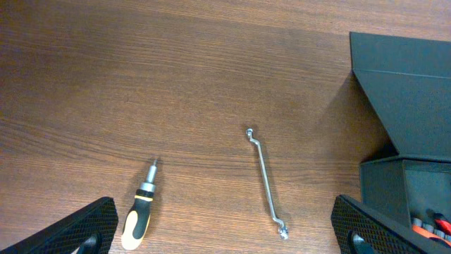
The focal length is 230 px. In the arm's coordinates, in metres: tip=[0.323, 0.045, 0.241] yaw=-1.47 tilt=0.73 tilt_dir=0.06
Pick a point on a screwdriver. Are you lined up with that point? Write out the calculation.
Screwdriver: pixel (138, 216)
Going straight down, the gripper lands at: (218, 197)
Offset right in the picture ~ -0.103 m
Offset up in the picture ~ -0.025 m
Picture right, in the arm's axes = (cos(yaw), sin(yaw)) = (cos(-1.47), sin(-1.47)) = (0.101, -0.995)
Picture up, in the arm's axes = (-sin(yaw), cos(yaw)) = (0.995, 0.101)
Move = offset right * picture right + offset up * picture up = -0.103 * (0.101, -0.995) + (-0.025) * (0.995, 0.101) = (-0.035, 0.100) m
Target = tip + move = (0.323, 0.045) + (-0.035, 0.100) = (0.288, 0.145) m
Distance to move = sqrt((-0.035)**2 + 0.100**2) = 0.106 m
Lined up (within 0.02 m)? 0.106 >= 0.02, so no
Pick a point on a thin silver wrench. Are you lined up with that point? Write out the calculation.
Thin silver wrench: pixel (282, 228)
Going straight down, the gripper lands at: (218, 197)
Offset right in the picture ~ 0.091 m
Offset up in the picture ~ -0.041 m
Picture right, in the arm's axes = (cos(yaw), sin(yaw)) = (cos(-1.47), sin(-1.47)) = (0.101, -0.995)
Picture up, in the arm's axes = (-sin(yaw), cos(yaw)) = (0.995, 0.101)
Move = offset right * picture right + offset up * picture up = 0.091 * (0.101, -0.995) + (-0.041) * (0.995, 0.101) = (-0.032, -0.095) m
Target = tip + move = (0.323, 0.045) + (-0.032, -0.095) = (0.291, -0.050) m
Distance to move = sqrt((-0.032)**2 + (-0.095)**2) = 0.100 m
Lined up (within 0.02 m)? 0.100 >= 0.02, so no
